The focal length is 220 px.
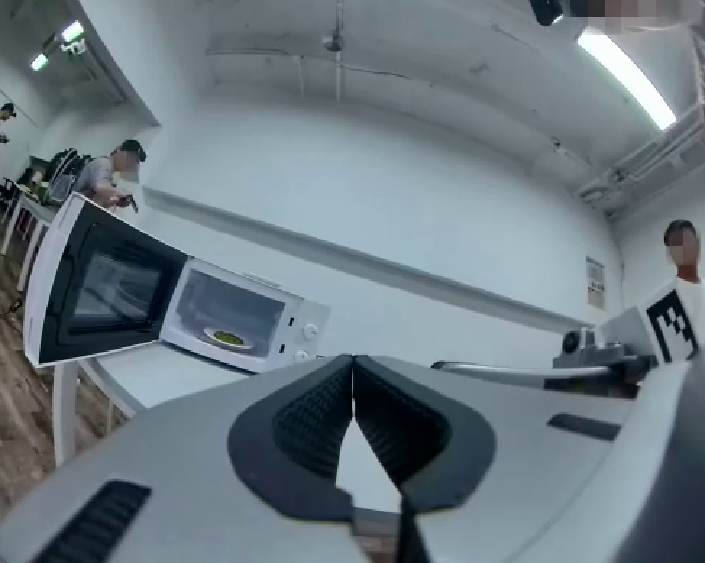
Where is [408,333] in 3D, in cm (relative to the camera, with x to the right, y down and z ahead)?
(44.0, 41.3, 169.2)

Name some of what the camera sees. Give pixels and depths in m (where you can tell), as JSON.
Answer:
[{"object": "open door", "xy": [96, 294]}, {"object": "food plate", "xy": [228, 337], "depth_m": 0.590}]

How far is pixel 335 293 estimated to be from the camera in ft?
5.588

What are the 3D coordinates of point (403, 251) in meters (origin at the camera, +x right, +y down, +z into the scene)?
(0.394, -0.231, 1.657)

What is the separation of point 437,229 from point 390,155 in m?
0.811

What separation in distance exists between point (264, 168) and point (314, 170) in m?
0.464

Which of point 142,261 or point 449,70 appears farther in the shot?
point 449,70

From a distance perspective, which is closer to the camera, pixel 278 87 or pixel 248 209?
pixel 248 209

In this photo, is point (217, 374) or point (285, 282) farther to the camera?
point (285, 282)

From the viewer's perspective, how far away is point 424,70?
146.0 centimetres

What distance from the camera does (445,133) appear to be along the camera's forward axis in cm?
187.5

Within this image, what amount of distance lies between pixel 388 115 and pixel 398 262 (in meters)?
1.588

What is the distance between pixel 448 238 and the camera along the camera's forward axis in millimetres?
1698

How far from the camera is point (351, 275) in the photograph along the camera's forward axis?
172.8 centimetres

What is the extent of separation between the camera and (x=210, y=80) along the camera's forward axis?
170.6 centimetres

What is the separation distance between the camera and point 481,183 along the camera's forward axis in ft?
5.950

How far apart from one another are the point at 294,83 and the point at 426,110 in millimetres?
1483

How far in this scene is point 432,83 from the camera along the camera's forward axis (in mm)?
1453
